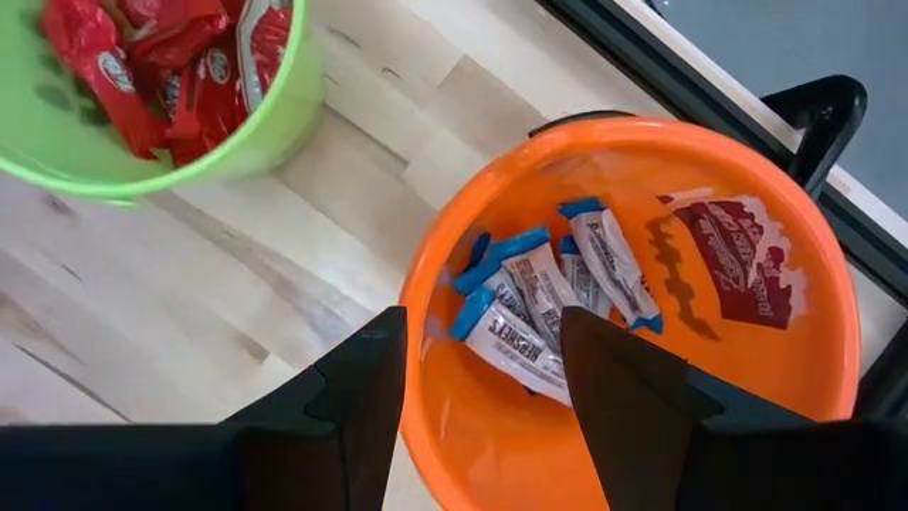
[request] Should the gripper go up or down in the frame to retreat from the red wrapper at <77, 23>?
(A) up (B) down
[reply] B
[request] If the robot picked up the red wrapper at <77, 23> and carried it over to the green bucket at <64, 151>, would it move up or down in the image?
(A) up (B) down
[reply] B
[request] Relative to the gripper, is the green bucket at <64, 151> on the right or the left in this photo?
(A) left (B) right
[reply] A
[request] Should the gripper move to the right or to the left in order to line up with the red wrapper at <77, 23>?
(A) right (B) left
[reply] B
